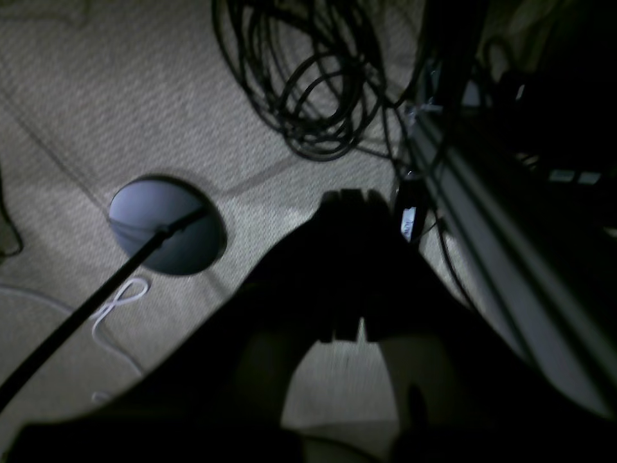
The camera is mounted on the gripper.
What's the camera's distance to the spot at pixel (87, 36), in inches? 25 in
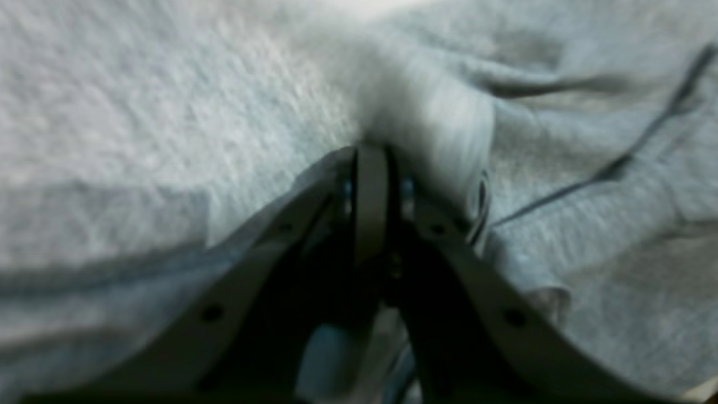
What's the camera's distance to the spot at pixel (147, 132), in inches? 4 in
